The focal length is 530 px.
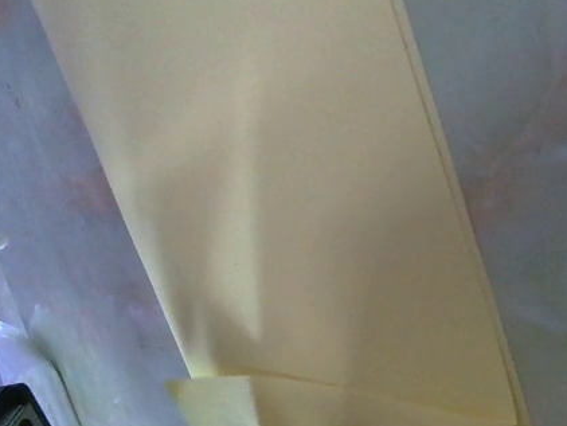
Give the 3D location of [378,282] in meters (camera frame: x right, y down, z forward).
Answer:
(0.014, 0.010, 0.073)

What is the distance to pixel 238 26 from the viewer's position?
0.080 metres

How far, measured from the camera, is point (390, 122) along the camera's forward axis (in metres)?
0.063

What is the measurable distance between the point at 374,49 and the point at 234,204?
4.4cm

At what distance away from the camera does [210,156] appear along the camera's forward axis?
9.9cm

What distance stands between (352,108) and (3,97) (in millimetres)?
170

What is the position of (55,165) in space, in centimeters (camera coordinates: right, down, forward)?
(-7.1, -1.4, 17.5)

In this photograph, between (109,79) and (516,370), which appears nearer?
(516,370)

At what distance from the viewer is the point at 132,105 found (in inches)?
4.63

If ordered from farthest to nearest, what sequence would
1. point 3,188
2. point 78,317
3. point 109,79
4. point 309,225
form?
point 3,188 → point 78,317 → point 109,79 → point 309,225

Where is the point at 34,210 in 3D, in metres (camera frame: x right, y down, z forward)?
(-0.098, -0.001, 0.218)

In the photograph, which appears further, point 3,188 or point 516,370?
point 3,188

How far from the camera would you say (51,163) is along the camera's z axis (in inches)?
6.99

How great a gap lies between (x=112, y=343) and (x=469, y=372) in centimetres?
15.9

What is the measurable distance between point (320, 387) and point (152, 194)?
0.196ft

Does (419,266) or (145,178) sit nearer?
(419,266)

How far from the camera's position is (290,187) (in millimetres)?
83

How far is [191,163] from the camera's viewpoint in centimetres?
10.5

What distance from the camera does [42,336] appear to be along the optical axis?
0.307 m

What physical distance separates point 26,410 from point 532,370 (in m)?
0.142

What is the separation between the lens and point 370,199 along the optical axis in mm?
70

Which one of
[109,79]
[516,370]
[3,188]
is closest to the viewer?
[516,370]
